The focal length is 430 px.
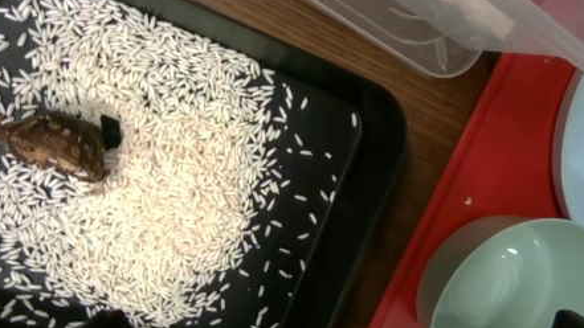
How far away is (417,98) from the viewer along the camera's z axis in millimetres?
234

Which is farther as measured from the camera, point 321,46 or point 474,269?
point 474,269

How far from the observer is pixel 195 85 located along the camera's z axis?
0.216 m

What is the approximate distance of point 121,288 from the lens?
0.756 feet

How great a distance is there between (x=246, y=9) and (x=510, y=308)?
239 millimetres

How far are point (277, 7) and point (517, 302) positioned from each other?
0.231 meters

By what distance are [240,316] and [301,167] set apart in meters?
0.091

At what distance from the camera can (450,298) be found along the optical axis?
0.828 ft

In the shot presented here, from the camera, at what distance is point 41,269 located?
0.735 ft

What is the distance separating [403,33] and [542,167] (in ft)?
0.396

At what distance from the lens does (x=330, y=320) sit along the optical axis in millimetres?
213

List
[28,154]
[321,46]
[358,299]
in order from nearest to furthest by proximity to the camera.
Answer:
[28,154], [321,46], [358,299]

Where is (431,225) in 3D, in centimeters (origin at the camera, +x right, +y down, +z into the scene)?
(8.2, 3.6, 24.5)

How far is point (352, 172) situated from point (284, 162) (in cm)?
3.8

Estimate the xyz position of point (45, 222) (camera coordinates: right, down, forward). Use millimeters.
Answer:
(-117, 29, 220)

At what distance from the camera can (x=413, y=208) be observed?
24.5 centimetres

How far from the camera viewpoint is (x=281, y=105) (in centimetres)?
22.3

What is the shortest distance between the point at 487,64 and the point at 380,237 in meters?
0.117

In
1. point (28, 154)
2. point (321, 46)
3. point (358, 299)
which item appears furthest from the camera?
point (358, 299)

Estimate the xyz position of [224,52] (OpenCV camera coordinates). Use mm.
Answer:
(-32, -54, 215)

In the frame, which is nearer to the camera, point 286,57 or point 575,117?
point 286,57

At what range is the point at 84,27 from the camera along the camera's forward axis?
0.206 metres
